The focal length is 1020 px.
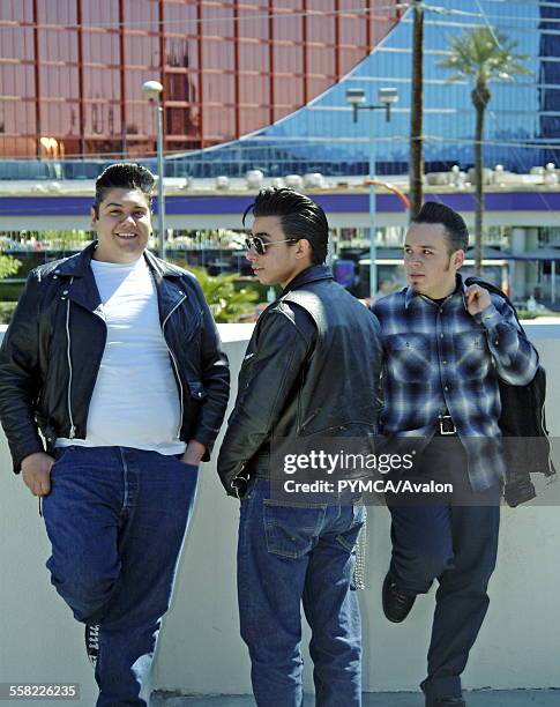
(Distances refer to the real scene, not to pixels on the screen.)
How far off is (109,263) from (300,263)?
1.87ft

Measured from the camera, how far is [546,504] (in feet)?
11.2

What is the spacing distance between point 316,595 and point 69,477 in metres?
0.72

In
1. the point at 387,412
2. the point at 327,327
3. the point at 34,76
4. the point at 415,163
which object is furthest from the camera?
the point at 34,76

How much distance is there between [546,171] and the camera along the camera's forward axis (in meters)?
56.8

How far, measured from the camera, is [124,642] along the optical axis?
9.03 feet

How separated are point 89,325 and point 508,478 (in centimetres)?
135

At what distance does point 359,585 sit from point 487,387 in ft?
2.30

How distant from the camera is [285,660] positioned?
260cm

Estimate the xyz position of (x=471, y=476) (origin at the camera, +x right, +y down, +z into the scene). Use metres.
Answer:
(0.56, 0.36, 2.96)

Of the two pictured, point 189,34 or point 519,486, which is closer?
point 519,486

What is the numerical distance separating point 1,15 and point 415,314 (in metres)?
81.7

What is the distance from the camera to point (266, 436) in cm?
257

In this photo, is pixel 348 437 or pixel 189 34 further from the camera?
pixel 189 34

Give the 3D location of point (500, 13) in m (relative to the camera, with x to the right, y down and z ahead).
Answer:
(16.89, -26.05, 78.19)

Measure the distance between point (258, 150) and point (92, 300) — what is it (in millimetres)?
76626

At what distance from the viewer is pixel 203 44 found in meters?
79.7

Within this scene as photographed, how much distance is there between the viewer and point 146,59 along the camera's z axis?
79938 millimetres

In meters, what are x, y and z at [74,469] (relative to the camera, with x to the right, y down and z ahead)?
(-0.54, 0.30, 2.68)

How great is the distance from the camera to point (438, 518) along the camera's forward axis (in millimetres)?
2955

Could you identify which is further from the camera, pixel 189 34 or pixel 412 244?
pixel 189 34

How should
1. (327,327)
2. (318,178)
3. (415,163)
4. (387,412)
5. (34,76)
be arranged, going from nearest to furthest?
(327,327) < (387,412) < (415,163) < (318,178) < (34,76)

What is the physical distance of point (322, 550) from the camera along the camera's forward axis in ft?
8.77
